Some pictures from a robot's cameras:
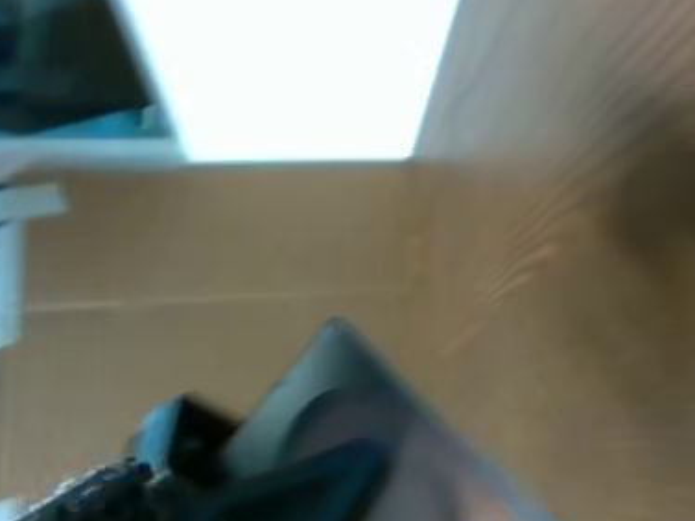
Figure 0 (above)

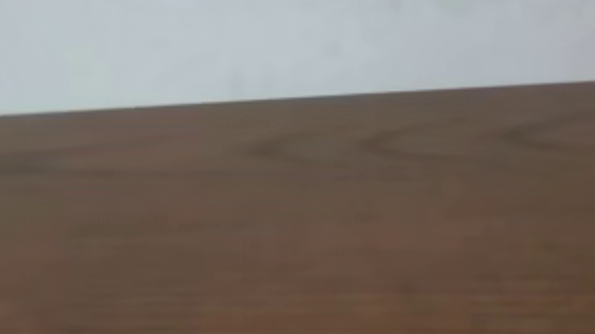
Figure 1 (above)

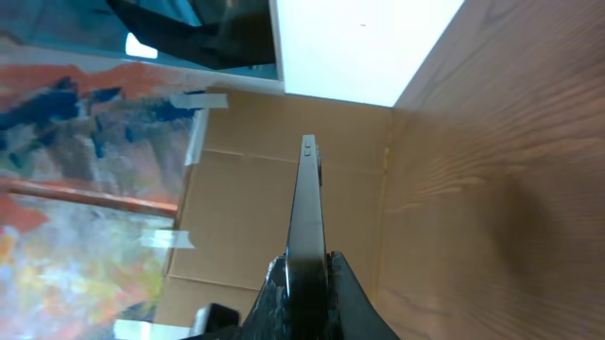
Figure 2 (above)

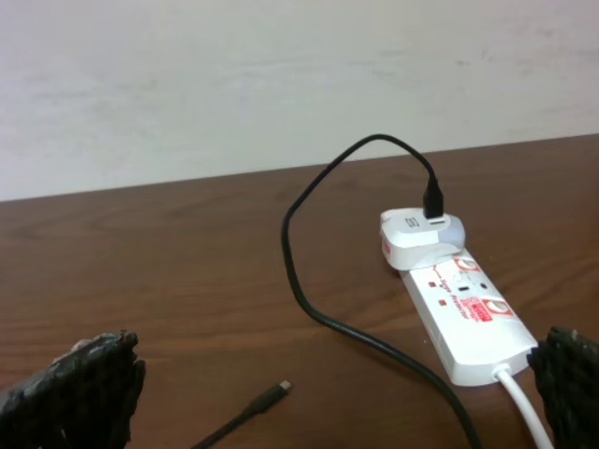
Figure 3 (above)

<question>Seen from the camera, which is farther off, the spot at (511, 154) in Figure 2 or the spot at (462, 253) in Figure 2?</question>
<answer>Probably the spot at (462, 253) in Figure 2.</answer>
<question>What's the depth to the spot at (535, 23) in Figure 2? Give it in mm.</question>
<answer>The camera is 336 millimeters from the spot at (535, 23) in Figure 2.</answer>
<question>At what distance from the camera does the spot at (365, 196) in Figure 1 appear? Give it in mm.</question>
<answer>It's roughly 459 millimeters from the lens.</answer>
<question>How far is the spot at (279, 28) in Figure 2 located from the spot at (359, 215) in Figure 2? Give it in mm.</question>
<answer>About 538 millimeters.</answer>
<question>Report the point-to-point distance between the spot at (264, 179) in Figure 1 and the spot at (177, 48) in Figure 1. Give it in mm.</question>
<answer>Estimated: 184 millimeters.</answer>
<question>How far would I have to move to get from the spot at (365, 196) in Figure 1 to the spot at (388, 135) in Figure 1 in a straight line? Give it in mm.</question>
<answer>Roughly 93 millimeters.</answer>
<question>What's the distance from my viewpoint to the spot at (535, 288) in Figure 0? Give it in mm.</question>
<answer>Approximately 430 millimeters.</answer>
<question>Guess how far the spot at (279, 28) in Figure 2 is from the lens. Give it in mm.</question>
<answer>About 712 millimeters from the camera.</answer>
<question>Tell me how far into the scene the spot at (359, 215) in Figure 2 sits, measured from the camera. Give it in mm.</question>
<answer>About 879 millimeters from the camera.</answer>
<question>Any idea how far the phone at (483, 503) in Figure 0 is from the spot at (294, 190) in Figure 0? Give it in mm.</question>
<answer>approx 788 millimeters</answer>
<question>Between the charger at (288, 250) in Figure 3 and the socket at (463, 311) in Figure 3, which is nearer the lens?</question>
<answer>The socket is closer.</answer>
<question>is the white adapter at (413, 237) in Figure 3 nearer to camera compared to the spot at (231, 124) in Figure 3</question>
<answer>yes</answer>
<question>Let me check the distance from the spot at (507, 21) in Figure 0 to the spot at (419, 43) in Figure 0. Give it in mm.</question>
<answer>About 243 millimeters.</answer>
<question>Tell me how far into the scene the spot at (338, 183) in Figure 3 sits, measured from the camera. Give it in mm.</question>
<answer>About 558 millimeters from the camera.</answer>
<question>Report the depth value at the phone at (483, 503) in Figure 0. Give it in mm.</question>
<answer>Looks like 163 millimeters.</answer>
